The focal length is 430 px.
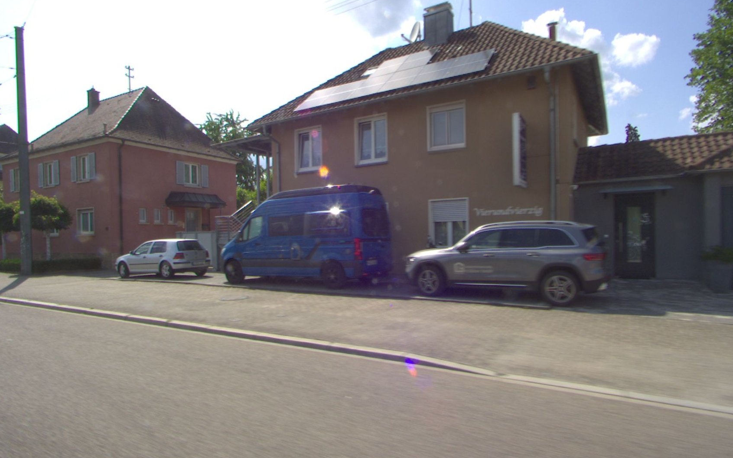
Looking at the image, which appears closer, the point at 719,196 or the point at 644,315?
the point at 644,315

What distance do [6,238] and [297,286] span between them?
2760 centimetres

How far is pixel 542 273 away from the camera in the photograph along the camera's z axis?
8.75 metres

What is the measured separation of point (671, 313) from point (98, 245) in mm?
25448

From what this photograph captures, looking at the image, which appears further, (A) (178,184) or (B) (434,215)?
(A) (178,184)

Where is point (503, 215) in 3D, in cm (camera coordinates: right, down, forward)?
(393, -38, 1225)

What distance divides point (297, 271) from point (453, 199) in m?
5.15

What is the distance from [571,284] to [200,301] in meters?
8.27

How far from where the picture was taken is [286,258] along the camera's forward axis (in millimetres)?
12596

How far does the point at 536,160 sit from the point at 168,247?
42.1ft

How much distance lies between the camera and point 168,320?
8098 mm

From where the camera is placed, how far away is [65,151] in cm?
2485

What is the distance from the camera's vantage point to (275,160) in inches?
659

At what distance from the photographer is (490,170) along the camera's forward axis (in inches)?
491

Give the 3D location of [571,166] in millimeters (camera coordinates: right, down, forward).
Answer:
(5715, -1665, 11977)

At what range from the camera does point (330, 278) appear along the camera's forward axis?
38.3 feet

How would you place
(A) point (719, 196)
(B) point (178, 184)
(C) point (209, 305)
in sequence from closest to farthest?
1. (C) point (209, 305)
2. (A) point (719, 196)
3. (B) point (178, 184)

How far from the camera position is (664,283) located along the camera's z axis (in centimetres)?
1102

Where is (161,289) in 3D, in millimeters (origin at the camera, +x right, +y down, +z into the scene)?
(-6174, 1747, 12670)

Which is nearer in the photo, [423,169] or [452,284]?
[452,284]

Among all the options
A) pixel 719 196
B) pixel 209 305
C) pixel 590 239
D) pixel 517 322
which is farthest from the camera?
pixel 719 196

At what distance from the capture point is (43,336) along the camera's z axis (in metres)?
6.95

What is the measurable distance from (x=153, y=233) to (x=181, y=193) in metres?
2.74
